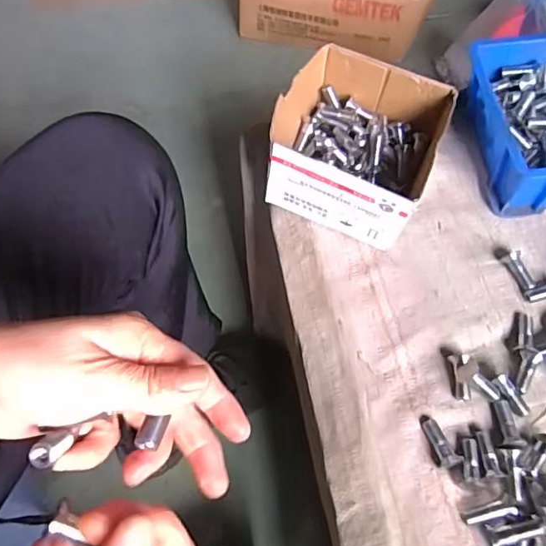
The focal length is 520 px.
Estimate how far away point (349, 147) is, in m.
0.45
